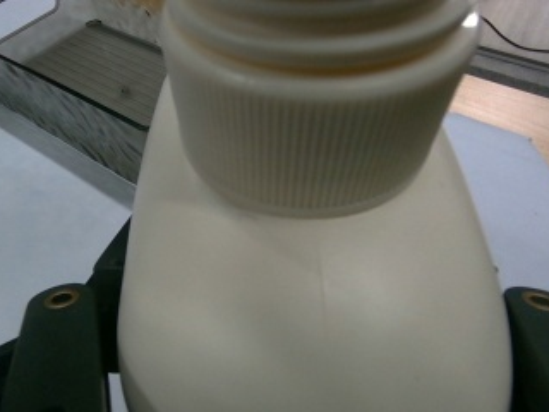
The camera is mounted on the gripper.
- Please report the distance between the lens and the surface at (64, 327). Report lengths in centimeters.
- 6.4 centimeters from the camera.
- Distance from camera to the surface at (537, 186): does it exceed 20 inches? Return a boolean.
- False
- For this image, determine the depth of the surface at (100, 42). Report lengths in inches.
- 15.1 inches, roughly.
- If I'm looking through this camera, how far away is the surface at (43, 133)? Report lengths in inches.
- Somewhere near 12.0 inches.
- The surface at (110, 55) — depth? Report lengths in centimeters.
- The surface at (110, 55) sits about 36.9 centimeters away.
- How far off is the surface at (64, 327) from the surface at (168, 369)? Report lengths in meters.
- About 0.022 meters.
